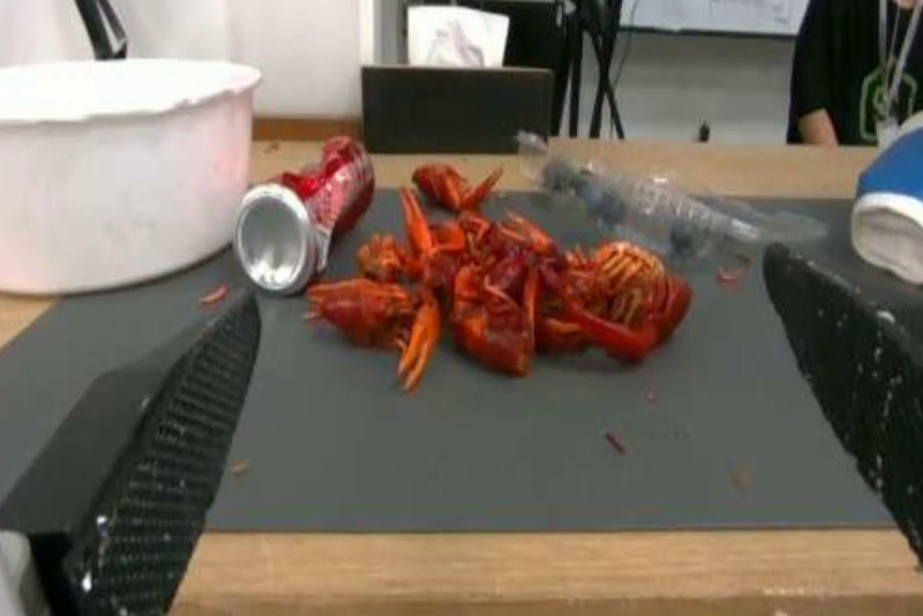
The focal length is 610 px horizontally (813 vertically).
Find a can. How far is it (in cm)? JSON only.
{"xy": [292, 214], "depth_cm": 37.6}
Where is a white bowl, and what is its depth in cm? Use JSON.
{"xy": [96, 174], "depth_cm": 35.8}
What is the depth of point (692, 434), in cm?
28.6
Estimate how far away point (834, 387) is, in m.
0.098
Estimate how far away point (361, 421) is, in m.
0.285
